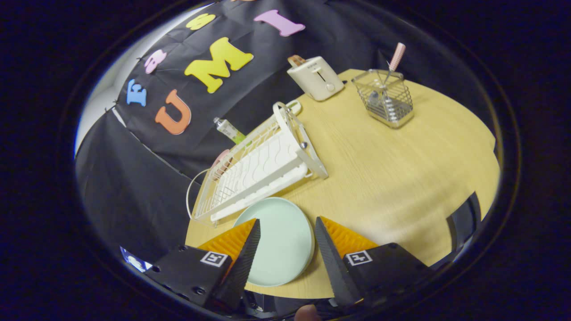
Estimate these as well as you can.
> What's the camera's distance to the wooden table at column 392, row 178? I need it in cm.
15.2 cm
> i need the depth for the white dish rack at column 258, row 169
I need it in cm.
39.3 cm
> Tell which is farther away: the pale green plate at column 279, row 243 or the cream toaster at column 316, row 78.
the cream toaster
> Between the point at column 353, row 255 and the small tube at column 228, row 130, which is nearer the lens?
the point at column 353, row 255
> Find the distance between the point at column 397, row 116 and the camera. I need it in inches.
6.8 in
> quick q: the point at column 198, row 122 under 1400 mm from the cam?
yes
